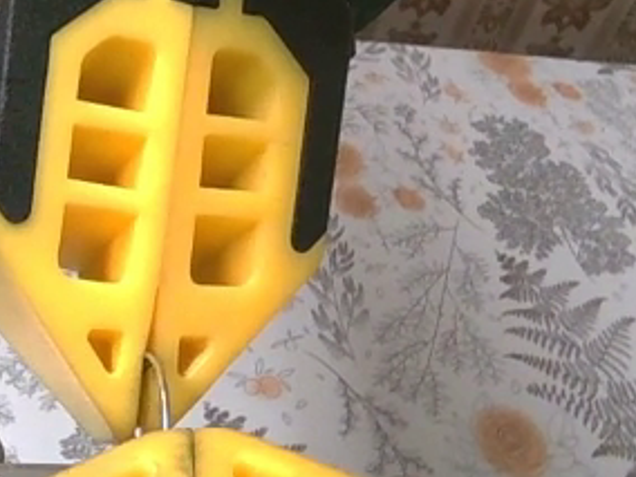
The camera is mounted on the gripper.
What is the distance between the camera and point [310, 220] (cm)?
13.4
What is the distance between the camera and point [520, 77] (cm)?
74.2
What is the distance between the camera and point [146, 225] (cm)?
12.1
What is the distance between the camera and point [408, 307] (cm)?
53.7
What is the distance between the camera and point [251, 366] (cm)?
47.8
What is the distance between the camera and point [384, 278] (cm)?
54.8
